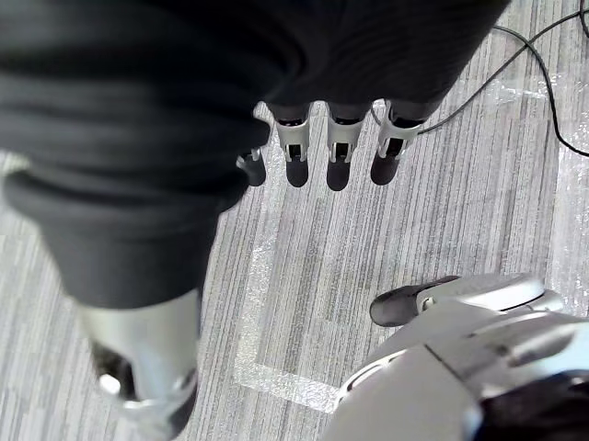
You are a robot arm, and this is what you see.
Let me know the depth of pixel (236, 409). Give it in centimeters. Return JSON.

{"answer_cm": 60.3}

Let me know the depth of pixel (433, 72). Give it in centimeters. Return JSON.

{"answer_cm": 7.5}

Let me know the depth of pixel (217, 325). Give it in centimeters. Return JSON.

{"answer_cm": 63.4}

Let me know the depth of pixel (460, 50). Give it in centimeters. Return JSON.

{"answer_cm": 6.9}

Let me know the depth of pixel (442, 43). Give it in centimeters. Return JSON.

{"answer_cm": 6.6}

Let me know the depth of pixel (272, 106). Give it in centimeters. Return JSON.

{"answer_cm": 11.5}

